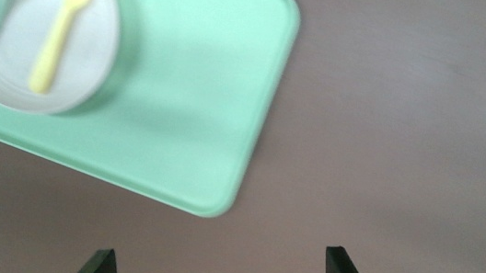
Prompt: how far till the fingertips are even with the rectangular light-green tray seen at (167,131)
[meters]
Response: Around 0.245 m

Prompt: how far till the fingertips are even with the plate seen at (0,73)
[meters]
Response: Around 0.250 m

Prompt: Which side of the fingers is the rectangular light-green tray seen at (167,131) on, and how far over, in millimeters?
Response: Left by 74 mm

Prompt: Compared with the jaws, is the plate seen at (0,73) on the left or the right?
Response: Left

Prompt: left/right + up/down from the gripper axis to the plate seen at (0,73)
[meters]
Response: Left by 0.264 m, up by 0.090 m

